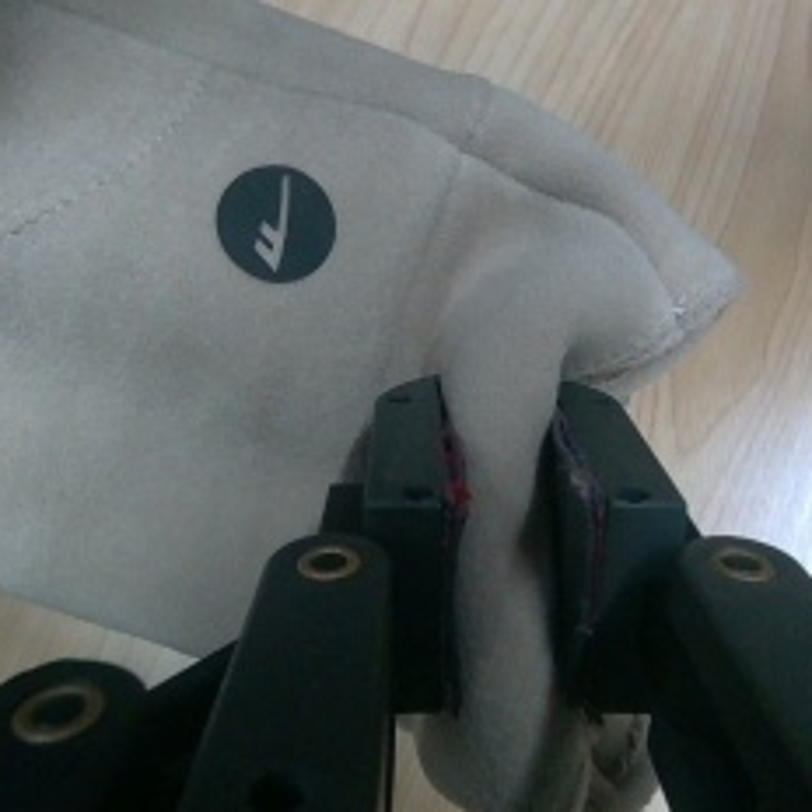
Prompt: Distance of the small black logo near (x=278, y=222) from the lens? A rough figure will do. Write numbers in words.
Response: six inches

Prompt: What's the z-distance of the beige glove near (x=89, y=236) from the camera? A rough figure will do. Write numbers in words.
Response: six inches

